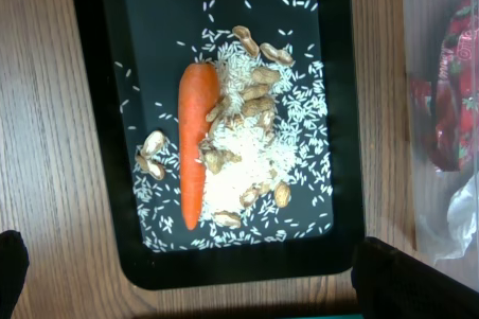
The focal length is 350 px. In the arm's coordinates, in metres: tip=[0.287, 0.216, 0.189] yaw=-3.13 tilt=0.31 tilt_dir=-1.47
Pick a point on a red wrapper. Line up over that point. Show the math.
Red wrapper: pixel (449, 116)
Where the gripper would land: (196, 142)
Error right in the picture ≈ 0.177 m
Error up in the picture ≈ 0.024 m
Picture right, in the arm's axes = (cos(yaw), sin(yaw)) = (cos(-3.13), sin(-3.13)) = (-1.000, -0.012)
Picture up, in the arm's axes = (-sin(yaw), cos(yaw)) = (0.012, -1.000)
Move = error right · picture right + error up · picture up = 0.177 · (-1.000, -0.012) + 0.024 · (0.012, -1.000) = (-0.177, -0.026) m
New position = tip + move = (0.287, 0.216) + (-0.177, -0.026) = (0.110, 0.190) m
Distance to move = √((-0.177)² + (-0.026)²) = 0.179 m
Lined up before the move (within 0.02 m)? 0.179 ≥ 0.02, so no
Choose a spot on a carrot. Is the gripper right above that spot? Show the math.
Carrot: pixel (200, 85)
Where the gripper would land: (196, 142)
Error right in the picture ≈ 0.003 m
Error up in the picture ≈ 0.042 m
Picture right, in the arm's axes = (cos(yaw), sin(yaw)) = (cos(-3.13), sin(-3.13)) = (-1.000, -0.012)
Picture up, in the arm's axes = (-sin(yaw), cos(yaw)) = (0.012, -1.000)
Move = error right · picture right + error up · picture up = 0.003 · (-1.000, -0.012) + 0.042 · (0.012, -1.000) = (-0.002, -0.042) m
New position = tip + move = (0.287, 0.216) + (-0.002, -0.042) = (0.285, 0.174) m
Distance to move = √((-0.002)² + (-0.042)²) = 0.042 m
Lined up (within 0.02 m)? 0.042 ≥ 0.02, so no
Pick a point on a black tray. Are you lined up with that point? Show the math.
Black tray: pixel (315, 255)
Where the gripper would land: (196, 142)
Error right in the picture ≈ 0.103 m
Error up in the picture ≈ -0.099 m
Picture right, in the arm's axes = (cos(yaw), sin(yaw)) = (cos(-3.13), sin(-3.13)) = (-1.000, -0.012)
Picture up, in the arm's axes = (-sin(yaw), cos(yaw)) = (0.012, -1.000)
Move = error right · picture right + error up · picture up = 0.103 · (-1.000, -0.012) + (-0.099) · (0.012, -1.000) = (-0.104, 0.098) m
New position = tip + move = (0.287, 0.216) + (-0.104, 0.098) = (0.183, 0.314) m
Distance to move = √((-0.104)² + 0.098²) = 0.143 m
Lined up (within 0.02 m)? 0.143 ≥ 0.02, so no
